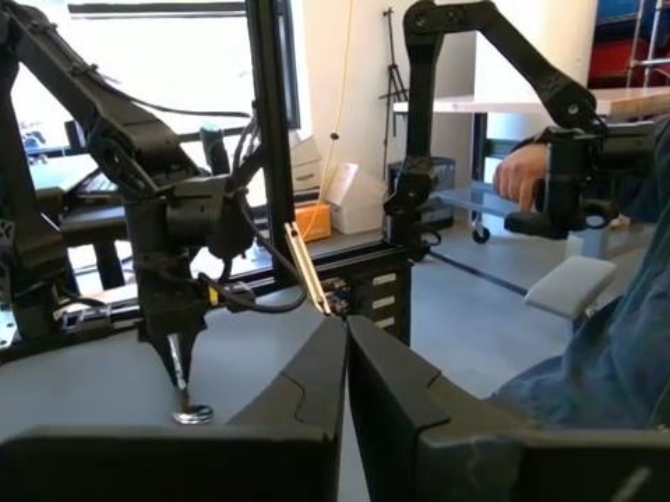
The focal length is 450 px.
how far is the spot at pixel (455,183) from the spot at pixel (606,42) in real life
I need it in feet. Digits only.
4.3
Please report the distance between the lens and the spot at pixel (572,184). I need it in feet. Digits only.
1.5
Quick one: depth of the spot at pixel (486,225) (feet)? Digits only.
10.7
